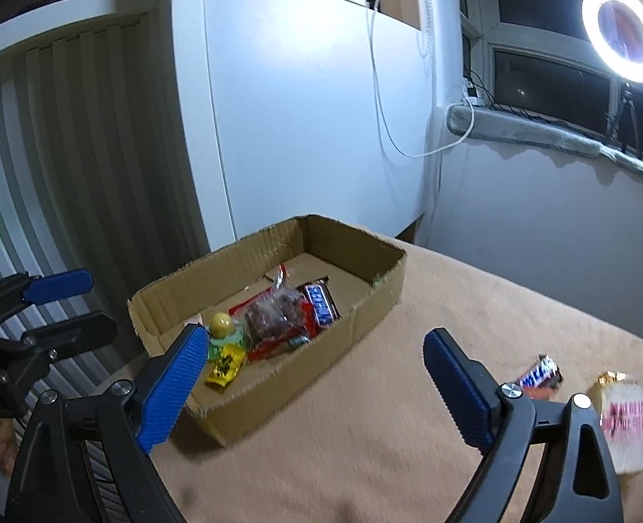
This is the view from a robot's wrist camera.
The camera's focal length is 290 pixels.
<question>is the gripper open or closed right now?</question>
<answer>it's open</answer>
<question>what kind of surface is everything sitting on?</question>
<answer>it's all on a plain tan or light brown tabletop.</answer>
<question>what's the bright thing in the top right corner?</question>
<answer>it's a glowing ring light.</answer>
<question>What depth would a depth sensor at the camera report for the spot at (306, 230), in inches? Just the number.</question>
<answer>15.6</answer>
